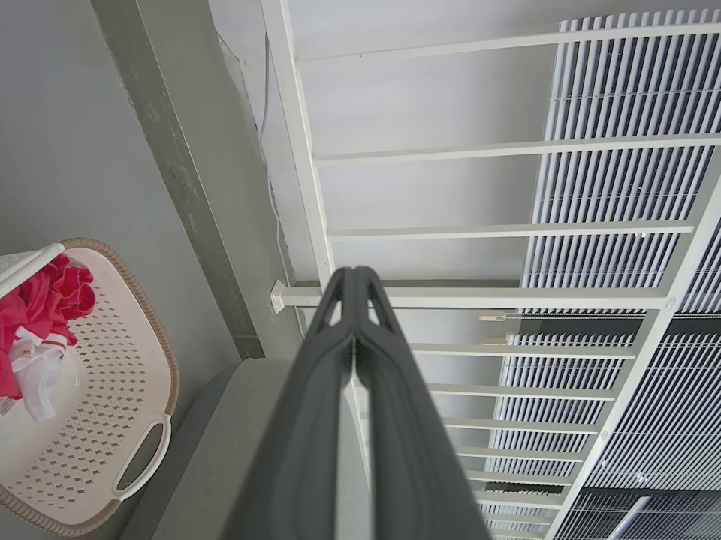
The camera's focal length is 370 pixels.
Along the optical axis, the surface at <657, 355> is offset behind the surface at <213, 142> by 34.8 centimeters.
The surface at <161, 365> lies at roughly 50.4 centimeters from the camera.
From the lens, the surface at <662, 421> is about 122.5 centimeters away.
